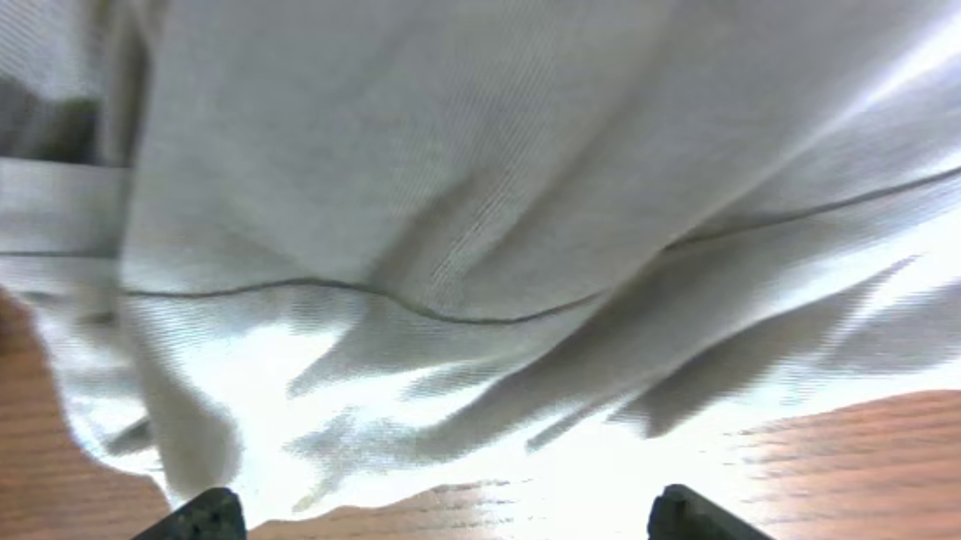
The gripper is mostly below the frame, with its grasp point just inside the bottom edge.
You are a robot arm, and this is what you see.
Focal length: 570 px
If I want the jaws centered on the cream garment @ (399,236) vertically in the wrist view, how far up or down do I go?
A correction of 43 mm up.
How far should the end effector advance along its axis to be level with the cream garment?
Approximately 16 mm.
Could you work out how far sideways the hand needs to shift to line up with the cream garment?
Best guess: 7 mm left.
